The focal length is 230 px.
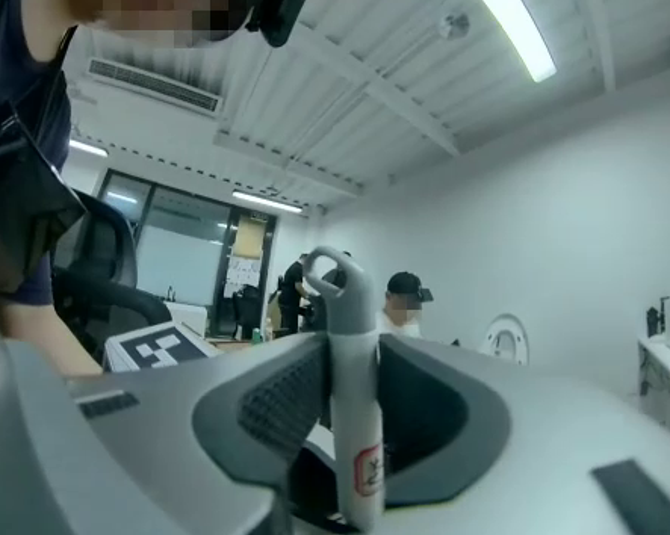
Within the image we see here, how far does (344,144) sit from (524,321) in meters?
2.666

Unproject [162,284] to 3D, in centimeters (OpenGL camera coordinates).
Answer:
(-298.1, -41.8, -356.2)

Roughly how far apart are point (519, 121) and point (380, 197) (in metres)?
2.082

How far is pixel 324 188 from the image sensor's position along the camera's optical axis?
3.759m

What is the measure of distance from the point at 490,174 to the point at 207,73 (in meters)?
2.951

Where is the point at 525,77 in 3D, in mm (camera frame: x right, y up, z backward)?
(1625, 1525, -1106)

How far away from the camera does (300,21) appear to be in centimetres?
103.6

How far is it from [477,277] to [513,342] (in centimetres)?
72.4

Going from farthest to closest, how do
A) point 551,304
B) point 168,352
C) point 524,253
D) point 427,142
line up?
point 427,142
point 524,253
point 551,304
point 168,352

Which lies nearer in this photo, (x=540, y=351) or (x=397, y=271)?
(x=540, y=351)

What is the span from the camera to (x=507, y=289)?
1.683 meters

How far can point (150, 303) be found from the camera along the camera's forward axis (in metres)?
0.381

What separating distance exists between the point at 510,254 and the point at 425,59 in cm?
180.7

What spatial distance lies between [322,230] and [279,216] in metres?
0.926

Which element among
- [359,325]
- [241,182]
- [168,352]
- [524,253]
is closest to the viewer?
[359,325]

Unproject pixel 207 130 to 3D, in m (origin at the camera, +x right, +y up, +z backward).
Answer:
(-1.374, 1.360, -1.952)

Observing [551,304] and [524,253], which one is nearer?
[551,304]

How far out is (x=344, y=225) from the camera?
154.88 inches

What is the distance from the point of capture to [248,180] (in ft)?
12.357

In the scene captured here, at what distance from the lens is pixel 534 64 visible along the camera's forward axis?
2.408 feet

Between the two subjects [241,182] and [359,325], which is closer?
[359,325]

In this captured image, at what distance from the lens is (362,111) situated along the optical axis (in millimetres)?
1925

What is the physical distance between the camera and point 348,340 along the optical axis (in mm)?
102
